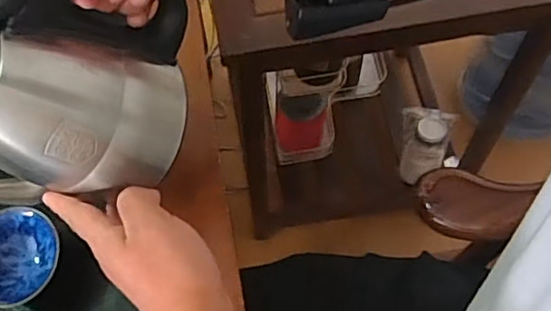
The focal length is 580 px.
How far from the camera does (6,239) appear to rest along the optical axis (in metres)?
0.493

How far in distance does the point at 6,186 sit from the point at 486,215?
0.432 m

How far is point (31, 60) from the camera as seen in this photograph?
0.381 meters

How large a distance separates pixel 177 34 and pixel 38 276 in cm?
23.9

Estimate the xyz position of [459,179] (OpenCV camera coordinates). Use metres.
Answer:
(0.180, 0.027, 0.591)

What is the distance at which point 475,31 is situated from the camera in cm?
75.7

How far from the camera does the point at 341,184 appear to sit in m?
1.230

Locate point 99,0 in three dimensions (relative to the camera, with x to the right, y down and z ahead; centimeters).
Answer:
(-11.7, -10.0, 39.3)

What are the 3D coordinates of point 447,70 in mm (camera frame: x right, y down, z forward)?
(420, -202, 1513)

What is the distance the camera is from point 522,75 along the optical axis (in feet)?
2.965

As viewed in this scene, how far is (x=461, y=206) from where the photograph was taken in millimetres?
582

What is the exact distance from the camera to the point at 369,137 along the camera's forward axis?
1310 millimetres

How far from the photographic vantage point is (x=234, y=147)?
1.382 m

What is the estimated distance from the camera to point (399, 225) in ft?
4.265
